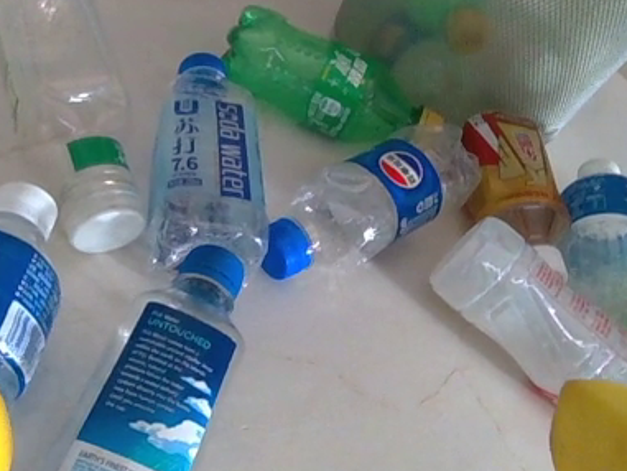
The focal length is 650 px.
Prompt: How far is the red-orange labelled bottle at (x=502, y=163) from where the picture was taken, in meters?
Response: About 0.429 meters.

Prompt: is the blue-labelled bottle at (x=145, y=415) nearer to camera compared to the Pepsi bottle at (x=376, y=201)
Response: Yes.

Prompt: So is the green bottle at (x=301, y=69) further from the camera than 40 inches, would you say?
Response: No.

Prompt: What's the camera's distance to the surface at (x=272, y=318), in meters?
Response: About 0.345 meters.

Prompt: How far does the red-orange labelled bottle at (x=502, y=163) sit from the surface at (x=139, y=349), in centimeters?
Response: About 27.9 centimeters.

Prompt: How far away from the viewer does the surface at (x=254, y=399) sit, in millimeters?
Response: About 313 millimeters.

